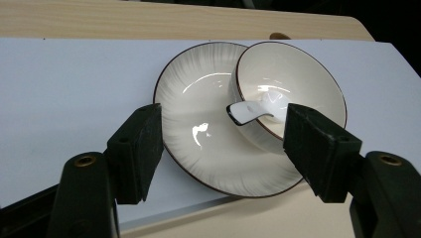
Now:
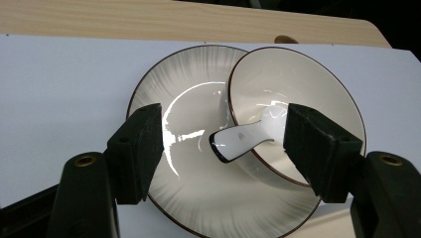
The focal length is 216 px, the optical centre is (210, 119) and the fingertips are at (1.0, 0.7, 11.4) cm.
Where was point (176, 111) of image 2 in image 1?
[189, 97]
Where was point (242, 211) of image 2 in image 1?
[249, 176]
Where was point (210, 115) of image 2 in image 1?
[219, 100]
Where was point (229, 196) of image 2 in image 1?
[238, 165]
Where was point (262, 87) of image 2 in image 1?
[262, 76]
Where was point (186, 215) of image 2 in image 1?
[206, 177]
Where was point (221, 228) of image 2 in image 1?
[234, 187]
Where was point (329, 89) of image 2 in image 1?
[317, 76]
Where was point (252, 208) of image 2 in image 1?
[257, 174]
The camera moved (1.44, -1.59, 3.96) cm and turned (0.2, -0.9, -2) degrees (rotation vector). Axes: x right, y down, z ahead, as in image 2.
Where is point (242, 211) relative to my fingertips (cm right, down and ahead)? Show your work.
Same point in image 1: (249, 176)
Lens distortion: small
With the camera's turn undone = (249, 176) rotated by (-0.2, 0.9, 2) degrees = (251, 178)
Disparity in y = 178 - 211 = -33 px
Pixels from centre = 178 - 119 = 59 px
Depth = (focal length · move down - pixels from centre · move ahead) / disparity = (216 · (-1.59) - 59 · 3.96) / (-33) = (-343.44 - 233.64) / (-33) = -577.08 / (-33) = 17.5 cm
Right of the camera = (x - centre x) · depth / focal length = (242 - 210) · 17.5 / 216 = 2.6 cm
Down from the camera = (y - centre y) · depth / focal length = (211 - 119) · 17.5 / 216 = 7.5 cm
Offset = (right, down, depth) - fingertips = (2.6, 7.5, 17.5) - (1.0, 0.7, 11.4) = (1.6, 6.8, 6.1) cm
Between the fingers? no
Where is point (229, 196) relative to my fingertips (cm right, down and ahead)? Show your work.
Same point in image 1: (238, 165)
Lens distortion: small
With the camera's turn undone = (238, 165) rotated by (-0.2, 0.9, 2) degrees = (240, 167)
Disparity in y = 167 - 196 = -29 px
Pixels from centre = 167 - 119 = 48 px
Depth = (focal length · move down - pixels from centre · move ahead) / disparity = (216 · (-1.59) - 48 · 3.96) / (-29) = (-343.44 - 190.08) / (-29) = -533.52 / (-29) = 18.4 cm
Right of the camera = (x - centre x) · depth / focal length = (229 - 210) · 18.4 / 216 = 1.6 cm
Down from the camera = (y - centre y) · depth / focal length = (196 - 119) · 18.4 / 216 = 6.6 cm
Offset = (right, down, depth) - fingertips = (1.6, 6.6, 18.4) - (1.0, 0.7, 11.4) = (0.6, 5.9, 7.0) cm
Between the fingers? no
